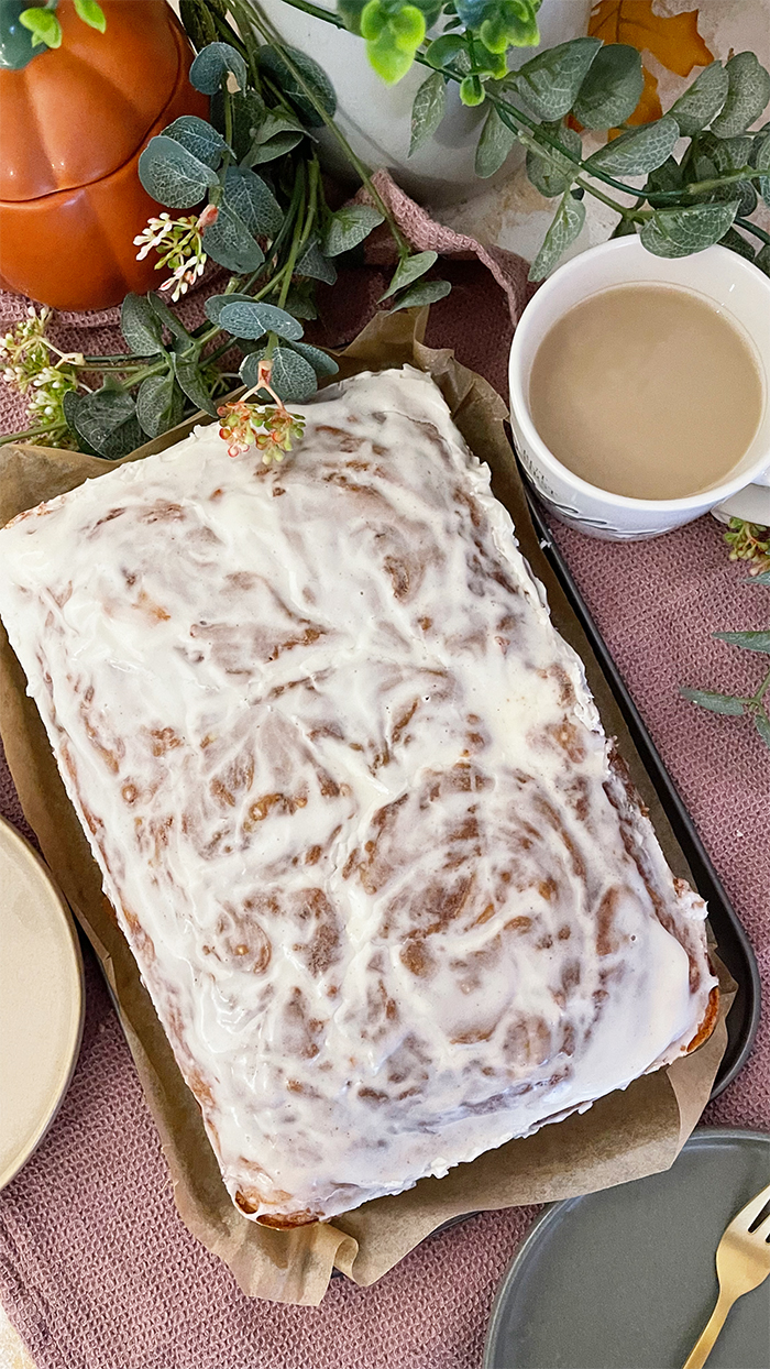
breadth of the white flower cluster at (174, 251) - 28 mm
distance camera to the black rectangular baking pan at (679, 819) - 653 mm
lens-to-green eucalyptus leaf at (686, 229) distance - 557 mm
the white flower cluster at (174, 251) depth from viewpoint - 573 mm
